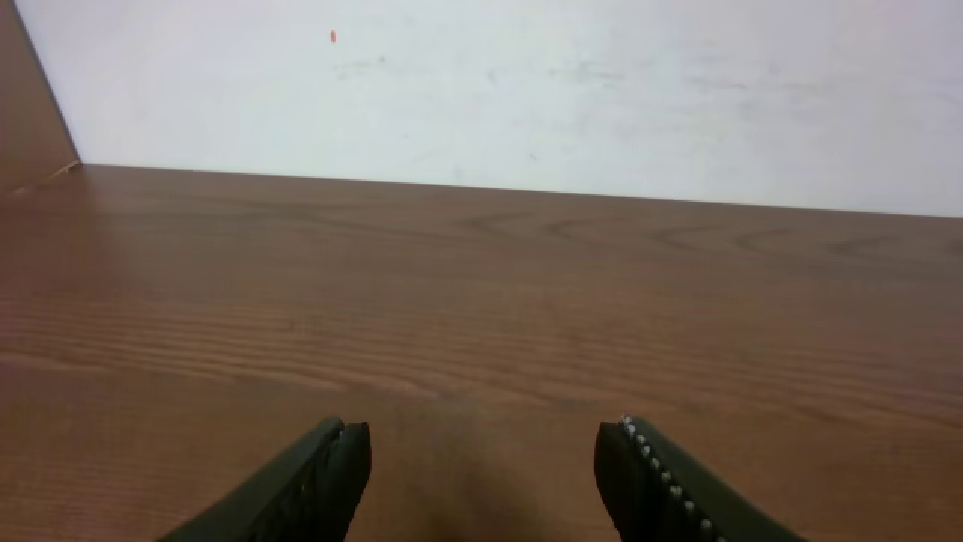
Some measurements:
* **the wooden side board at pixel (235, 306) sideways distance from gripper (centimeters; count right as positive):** -20
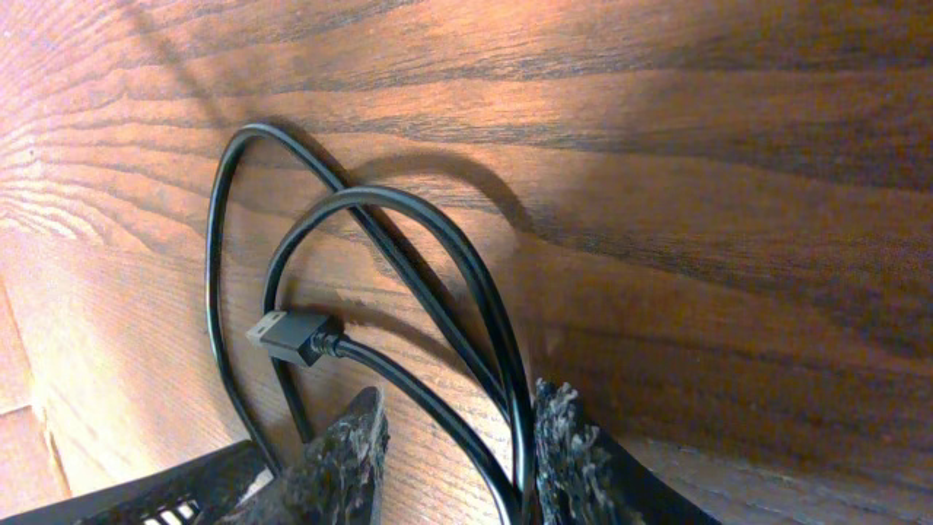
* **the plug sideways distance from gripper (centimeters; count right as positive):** -5
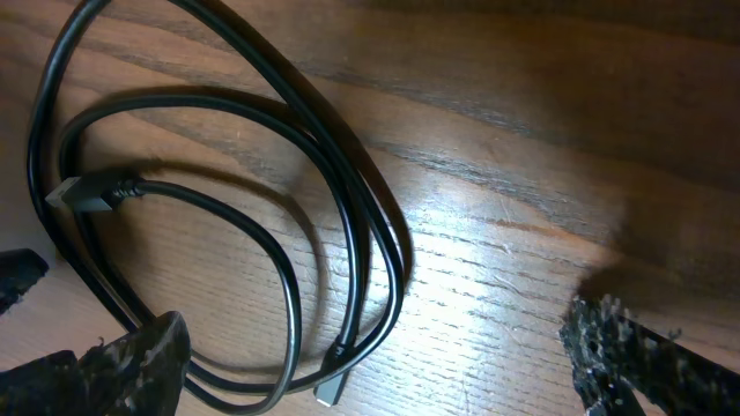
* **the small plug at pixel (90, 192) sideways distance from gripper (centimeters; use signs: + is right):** -9
